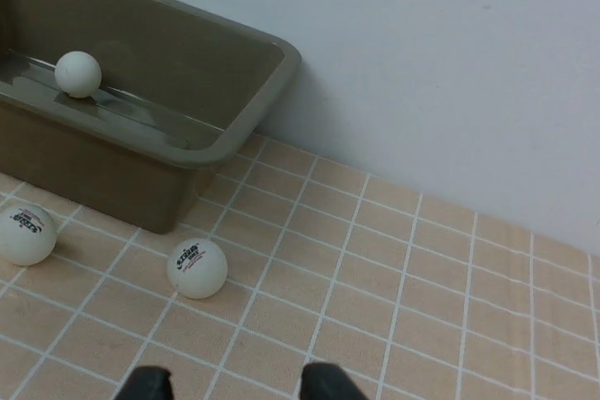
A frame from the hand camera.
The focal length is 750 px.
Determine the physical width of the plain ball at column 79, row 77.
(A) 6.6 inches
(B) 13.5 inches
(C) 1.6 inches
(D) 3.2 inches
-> (C)
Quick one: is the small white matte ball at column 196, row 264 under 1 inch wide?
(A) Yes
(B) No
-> (B)
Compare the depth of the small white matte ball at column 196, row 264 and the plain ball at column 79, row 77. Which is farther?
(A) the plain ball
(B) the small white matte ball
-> (A)
